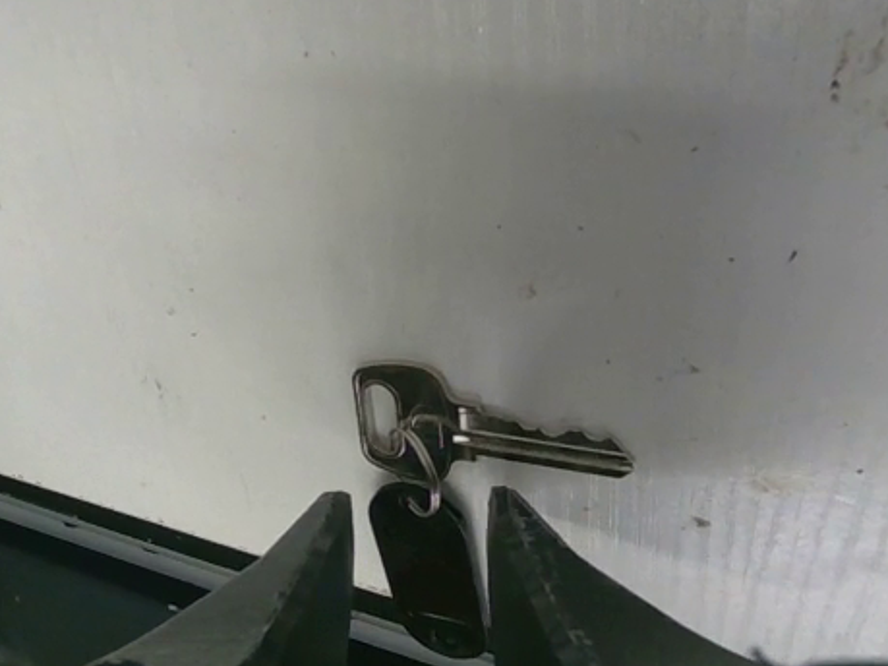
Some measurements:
the silver key at [513, 440] camera range (inches): 5.8
the silver key at [513, 440] left-right offset (inches): right 0.7
